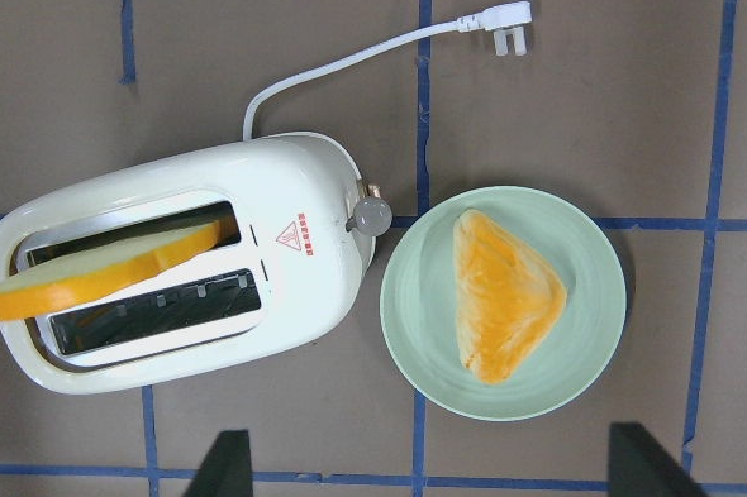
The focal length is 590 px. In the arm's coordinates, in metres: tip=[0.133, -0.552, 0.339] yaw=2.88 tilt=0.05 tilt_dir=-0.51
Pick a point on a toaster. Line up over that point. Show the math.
Toaster: pixel (276, 283)
Where the gripper would land: (416, 255)
Offset right in the picture ≈ -0.083 m
Offset up in the picture ≈ 0.008 m, ignoring height (the point only appears below the landing spot because of the viewpoint)
Picture right, in the arm's axes = (cos(yaw), sin(yaw)) = (cos(2.88), sin(2.88)) = (-0.966, 0.259)
Picture up, in the arm's axes = (-sin(yaw), cos(yaw)) = (-0.259, -0.966)
Move = offset right · picture right + offset up · picture up = -0.083 · (-0.966, 0.259) + 0.008 · (-0.259, -0.966) = (0.078, -0.029) m
Target = tip + move = (0.133, -0.552) + (0.078, -0.029) = (0.211, -0.581) m
Length of the move = √(0.078² + (-0.029)²) = 0.083 m
Already lined up (within 0.02 m)? 0.083 ≥ 0.02, so no
